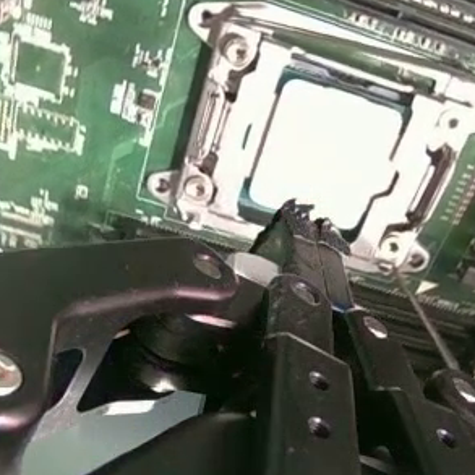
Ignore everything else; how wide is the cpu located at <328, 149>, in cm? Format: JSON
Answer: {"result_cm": 4.3}
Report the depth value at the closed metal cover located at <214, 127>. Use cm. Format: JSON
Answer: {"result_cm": 20.2}
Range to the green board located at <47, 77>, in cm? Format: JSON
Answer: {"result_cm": 20.0}
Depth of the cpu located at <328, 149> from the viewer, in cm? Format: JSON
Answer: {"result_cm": 20.2}
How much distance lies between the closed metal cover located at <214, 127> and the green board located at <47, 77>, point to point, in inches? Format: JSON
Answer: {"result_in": 2.1}
